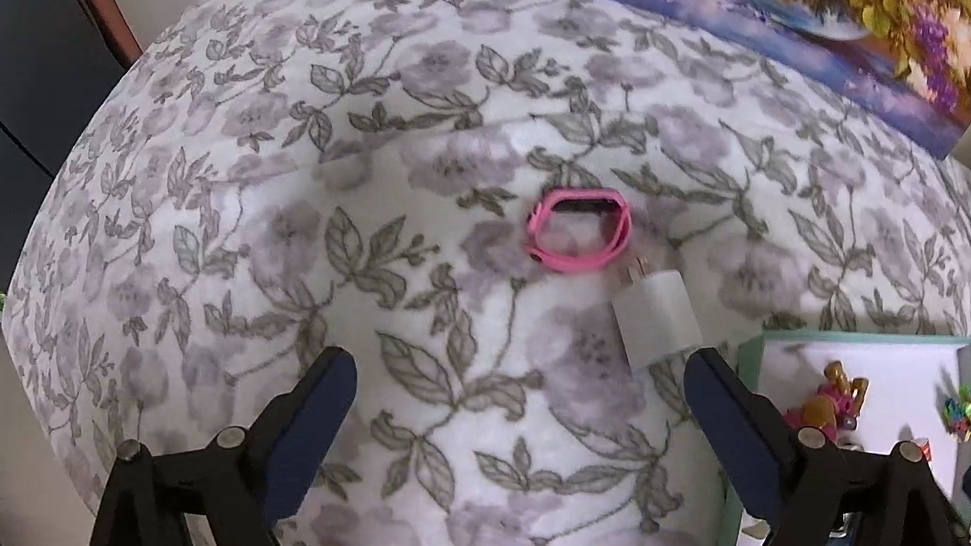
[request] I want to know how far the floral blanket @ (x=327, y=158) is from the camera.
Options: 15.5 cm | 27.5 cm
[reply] 27.5 cm
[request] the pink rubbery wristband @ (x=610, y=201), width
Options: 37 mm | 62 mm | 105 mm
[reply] 62 mm
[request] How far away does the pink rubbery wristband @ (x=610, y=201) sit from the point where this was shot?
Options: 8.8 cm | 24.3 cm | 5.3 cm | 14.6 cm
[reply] 24.3 cm
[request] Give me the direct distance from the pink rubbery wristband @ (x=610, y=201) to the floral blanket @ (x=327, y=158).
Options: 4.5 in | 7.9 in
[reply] 7.9 in
